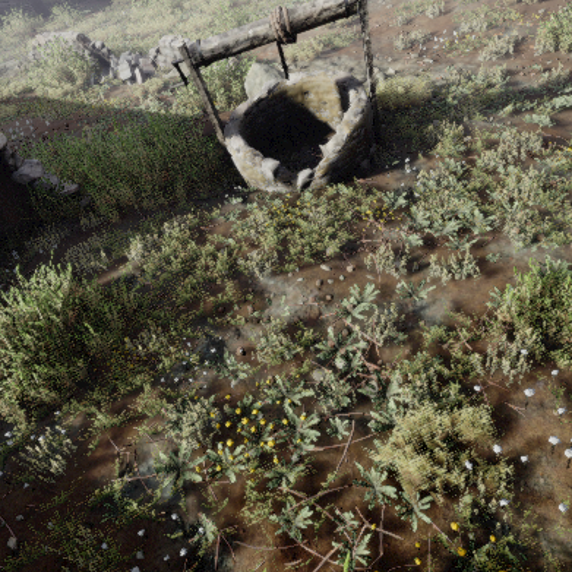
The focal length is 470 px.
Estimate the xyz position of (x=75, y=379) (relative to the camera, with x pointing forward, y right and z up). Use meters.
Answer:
(4.38, -2.03, -0.91)

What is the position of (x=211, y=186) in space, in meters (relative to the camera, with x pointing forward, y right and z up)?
(6.80, -1.07, 1.38)

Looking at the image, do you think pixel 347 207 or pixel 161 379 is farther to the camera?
pixel 347 207

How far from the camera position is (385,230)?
5485 millimetres

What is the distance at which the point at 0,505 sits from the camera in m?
3.52

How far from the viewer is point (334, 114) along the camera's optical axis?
7.18m

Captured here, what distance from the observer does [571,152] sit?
223 inches

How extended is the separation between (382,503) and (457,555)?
539mm

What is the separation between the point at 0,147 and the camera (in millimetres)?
6026

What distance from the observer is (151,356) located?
4481mm

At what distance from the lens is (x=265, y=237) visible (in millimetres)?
5621

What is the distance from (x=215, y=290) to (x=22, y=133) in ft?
22.4

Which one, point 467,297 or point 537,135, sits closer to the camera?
point 467,297

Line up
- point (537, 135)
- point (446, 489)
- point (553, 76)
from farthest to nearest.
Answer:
point (553, 76), point (537, 135), point (446, 489)

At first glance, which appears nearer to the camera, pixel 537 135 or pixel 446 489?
pixel 446 489

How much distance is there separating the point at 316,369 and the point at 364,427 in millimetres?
700

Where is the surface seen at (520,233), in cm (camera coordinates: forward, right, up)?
(486, 236, 50)

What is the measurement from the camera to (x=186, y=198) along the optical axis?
6.30 m

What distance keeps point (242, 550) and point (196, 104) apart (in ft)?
26.0

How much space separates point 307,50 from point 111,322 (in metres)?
8.05

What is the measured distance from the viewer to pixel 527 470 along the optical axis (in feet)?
9.86

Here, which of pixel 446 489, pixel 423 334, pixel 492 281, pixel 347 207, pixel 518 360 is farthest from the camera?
pixel 347 207

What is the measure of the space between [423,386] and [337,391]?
704 millimetres
